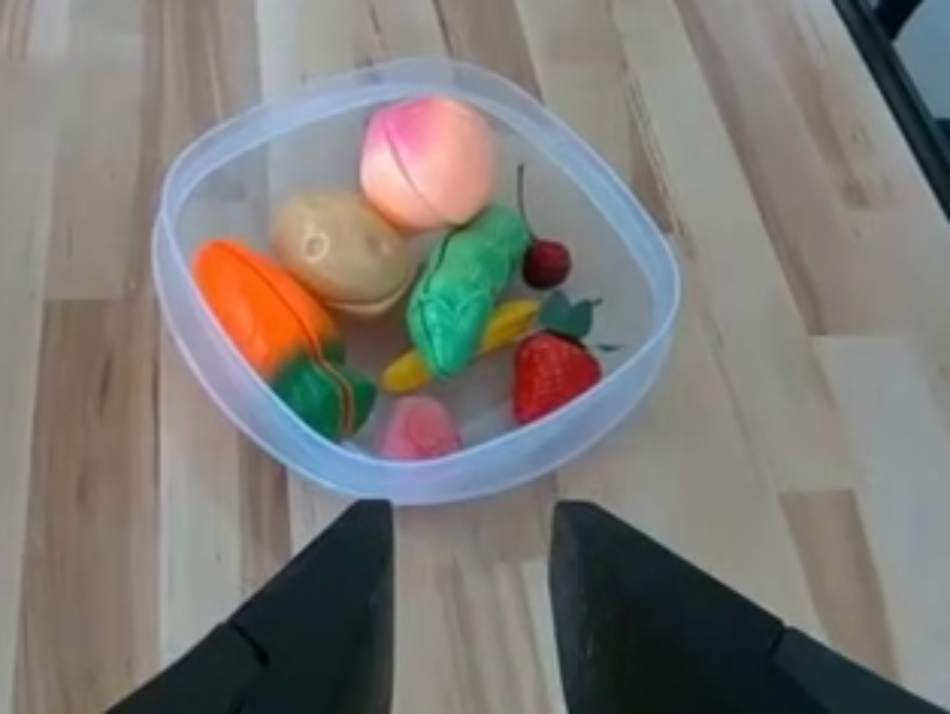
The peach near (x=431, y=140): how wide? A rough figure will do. 0.05 m.
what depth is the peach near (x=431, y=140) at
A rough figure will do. 0.34 m.
